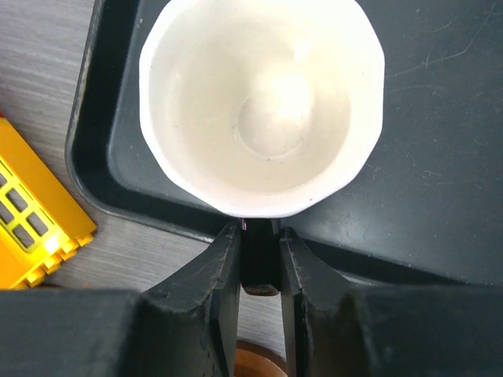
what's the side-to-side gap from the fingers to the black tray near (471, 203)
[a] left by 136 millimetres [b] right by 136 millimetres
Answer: [b]
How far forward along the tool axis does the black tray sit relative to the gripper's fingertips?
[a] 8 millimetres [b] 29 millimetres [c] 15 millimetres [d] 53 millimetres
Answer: [d]
